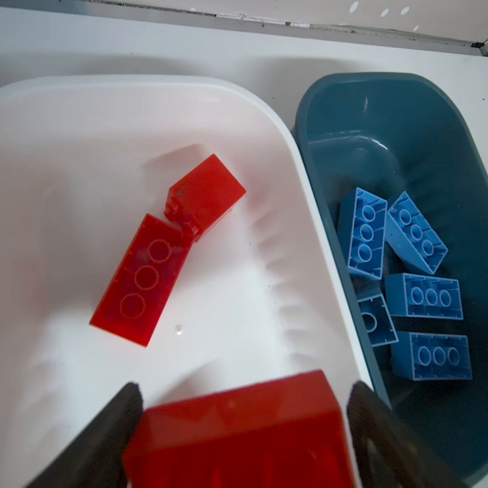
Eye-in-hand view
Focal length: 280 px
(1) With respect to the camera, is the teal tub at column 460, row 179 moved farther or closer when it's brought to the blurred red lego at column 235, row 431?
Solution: closer
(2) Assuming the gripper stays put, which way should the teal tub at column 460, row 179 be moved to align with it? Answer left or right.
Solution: left
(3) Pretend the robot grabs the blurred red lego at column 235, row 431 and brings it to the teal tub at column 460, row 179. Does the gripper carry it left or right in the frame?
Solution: right
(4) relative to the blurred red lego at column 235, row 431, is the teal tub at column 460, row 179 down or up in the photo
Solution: up
